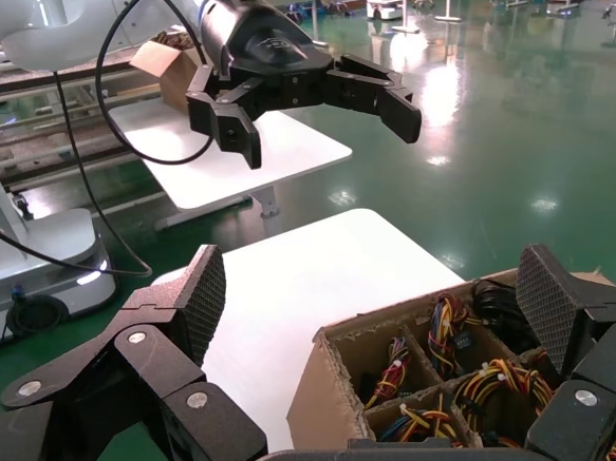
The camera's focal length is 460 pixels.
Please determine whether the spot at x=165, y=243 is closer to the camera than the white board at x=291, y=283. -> no
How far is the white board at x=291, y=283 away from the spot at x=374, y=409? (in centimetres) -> approximately 46 centimeters
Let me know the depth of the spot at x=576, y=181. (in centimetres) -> approximately 227 centimeters
